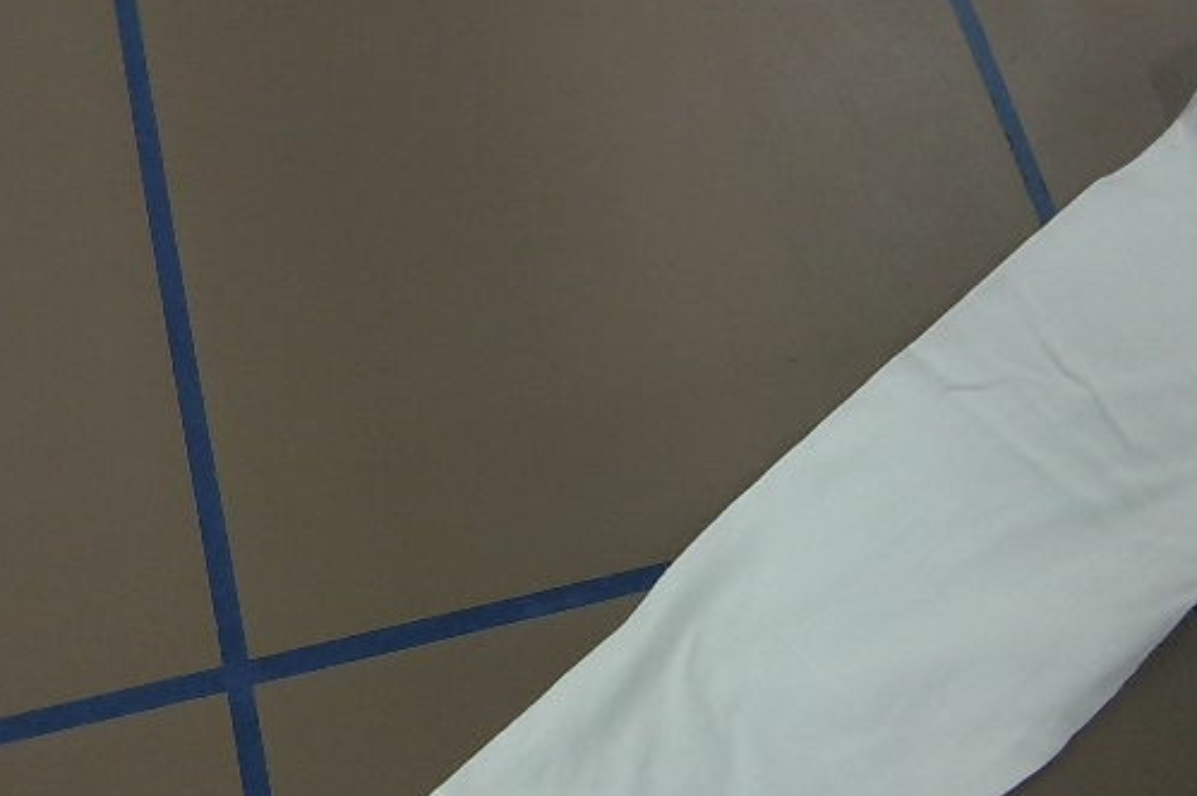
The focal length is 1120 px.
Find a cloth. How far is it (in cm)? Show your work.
Pixel: (891, 631)
Edge pixels: (852, 396), (1127, 678)
Apparent size = sqrt((1127 - 852)^2 + (678 - 396)^2) = 394 px
True size: about 16.1 cm
Distance from the camera = focal length * true size / apparent size = 1120 * 16.1 / 394 = 45.8 cm
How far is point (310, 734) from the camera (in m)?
0.432
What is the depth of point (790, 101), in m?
0.534
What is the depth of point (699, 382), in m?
0.488
